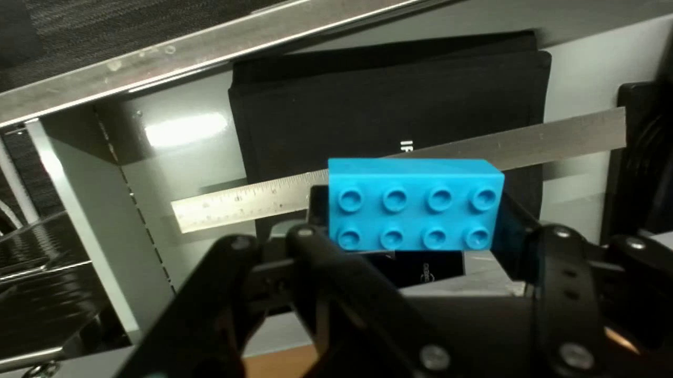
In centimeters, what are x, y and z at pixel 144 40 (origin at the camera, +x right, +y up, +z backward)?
(-53.4, 41.4, -106.5)

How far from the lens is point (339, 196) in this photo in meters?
0.144

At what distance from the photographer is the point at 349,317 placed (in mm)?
85

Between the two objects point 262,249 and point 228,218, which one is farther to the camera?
point 228,218

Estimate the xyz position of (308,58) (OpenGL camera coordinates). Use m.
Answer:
(-0.020, 0.087, -0.254)

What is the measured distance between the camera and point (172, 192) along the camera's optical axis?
31.9 cm

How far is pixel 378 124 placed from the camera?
0.255 meters

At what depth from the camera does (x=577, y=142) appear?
0.238 meters

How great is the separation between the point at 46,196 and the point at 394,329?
4.899 feet

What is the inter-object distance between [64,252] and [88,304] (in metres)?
0.256

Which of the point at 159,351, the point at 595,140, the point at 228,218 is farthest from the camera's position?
the point at 228,218

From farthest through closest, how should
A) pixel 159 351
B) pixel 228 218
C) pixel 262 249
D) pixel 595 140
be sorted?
pixel 228 218 → pixel 595 140 → pixel 262 249 → pixel 159 351

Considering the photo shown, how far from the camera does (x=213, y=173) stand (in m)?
0.313

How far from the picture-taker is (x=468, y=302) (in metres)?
0.093

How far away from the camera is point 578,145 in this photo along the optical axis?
23.8 centimetres

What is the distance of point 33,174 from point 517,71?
144.3cm

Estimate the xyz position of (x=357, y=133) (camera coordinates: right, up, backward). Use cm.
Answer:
(1.3, 3.8, -25.8)

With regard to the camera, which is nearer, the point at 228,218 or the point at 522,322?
the point at 522,322

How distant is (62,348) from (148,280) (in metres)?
0.070

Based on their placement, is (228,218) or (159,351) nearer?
(159,351)

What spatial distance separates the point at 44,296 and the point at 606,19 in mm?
539

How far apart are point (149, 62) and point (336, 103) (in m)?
0.110

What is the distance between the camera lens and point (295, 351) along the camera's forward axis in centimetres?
20.3
